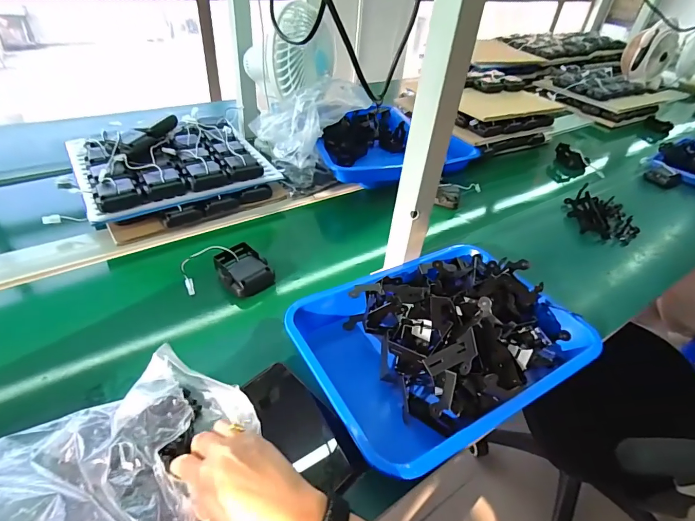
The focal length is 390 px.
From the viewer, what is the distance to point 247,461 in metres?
0.329

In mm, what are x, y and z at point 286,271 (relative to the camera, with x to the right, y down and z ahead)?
(-164, 30, 1036)

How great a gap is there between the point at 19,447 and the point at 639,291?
916mm

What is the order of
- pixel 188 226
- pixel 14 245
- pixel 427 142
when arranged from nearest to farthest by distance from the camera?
1. pixel 427 142
2. pixel 188 226
3. pixel 14 245

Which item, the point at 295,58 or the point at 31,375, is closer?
the point at 31,375

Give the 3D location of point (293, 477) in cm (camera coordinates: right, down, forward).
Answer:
(-4.6, 18.3, 32.8)

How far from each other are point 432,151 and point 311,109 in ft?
1.107

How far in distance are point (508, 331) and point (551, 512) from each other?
879mm

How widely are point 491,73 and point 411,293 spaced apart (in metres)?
1.003

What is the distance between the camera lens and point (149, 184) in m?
0.673

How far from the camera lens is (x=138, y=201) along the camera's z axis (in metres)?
0.670

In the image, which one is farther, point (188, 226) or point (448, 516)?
point (448, 516)

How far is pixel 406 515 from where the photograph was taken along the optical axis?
3.555ft

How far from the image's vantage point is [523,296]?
1.797ft

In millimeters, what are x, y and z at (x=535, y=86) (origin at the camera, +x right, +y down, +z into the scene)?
(770, -713, 1586)

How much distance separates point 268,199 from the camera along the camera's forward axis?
2.626ft

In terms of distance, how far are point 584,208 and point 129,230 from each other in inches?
35.90

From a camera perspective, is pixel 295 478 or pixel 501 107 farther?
pixel 501 107

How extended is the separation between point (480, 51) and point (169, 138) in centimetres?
133.6

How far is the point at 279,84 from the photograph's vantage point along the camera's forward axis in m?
0.795

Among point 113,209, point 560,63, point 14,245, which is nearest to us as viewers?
point 113,209

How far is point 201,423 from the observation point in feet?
1.448

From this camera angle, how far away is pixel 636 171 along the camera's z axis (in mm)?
1125
